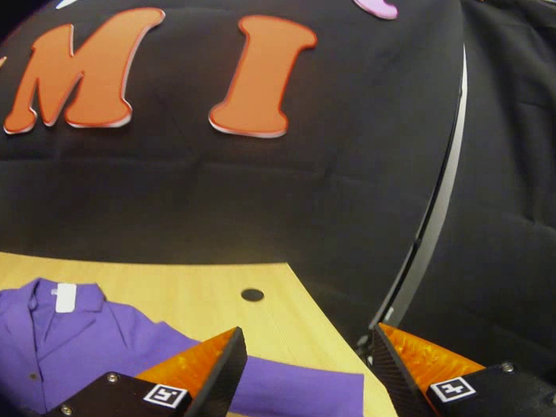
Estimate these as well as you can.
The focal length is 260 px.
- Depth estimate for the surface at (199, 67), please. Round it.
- 33cm
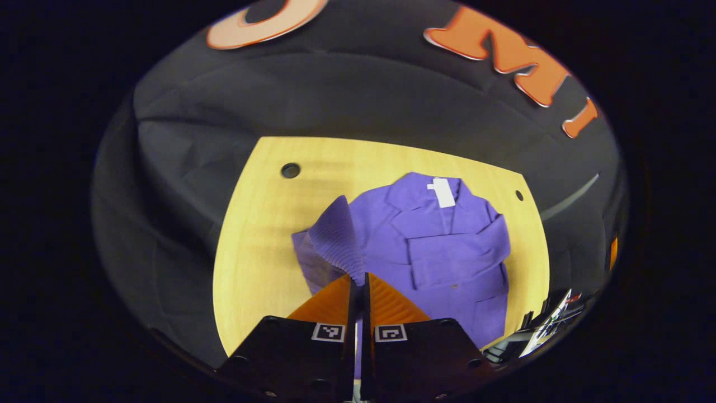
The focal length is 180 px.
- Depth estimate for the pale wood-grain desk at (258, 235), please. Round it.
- 36cm
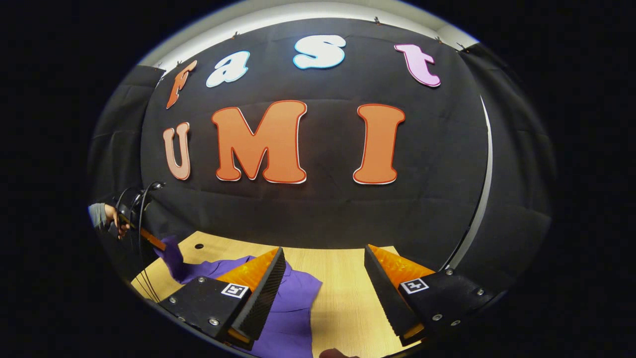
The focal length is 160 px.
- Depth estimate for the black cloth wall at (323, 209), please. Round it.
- 58cm
